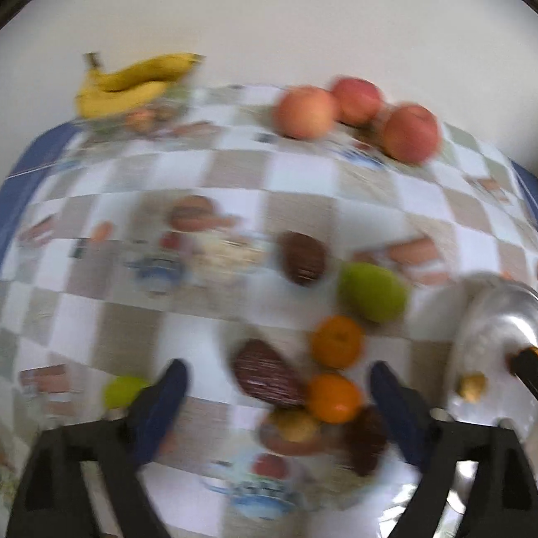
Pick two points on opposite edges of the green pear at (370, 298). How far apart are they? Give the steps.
True size ≈ 4.1 cm
Opposite edges: (363, 319), (381, 266)
Apparent size = √((381 − 363)² + (319 − 266)²) = 56 px
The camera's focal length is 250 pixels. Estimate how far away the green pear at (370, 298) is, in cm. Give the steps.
Distance = focal length × true size ÷ apparent size = 250 × 4.1 ÷ 56 = 18.3 cm
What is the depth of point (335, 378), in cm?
15.2
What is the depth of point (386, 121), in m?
0.23
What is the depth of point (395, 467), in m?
0.15
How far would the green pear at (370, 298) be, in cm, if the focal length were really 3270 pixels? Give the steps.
Distance = focal length × true size ÷ apparent size = 3270 × 4.1 ÷ 56 = 239.4 cm
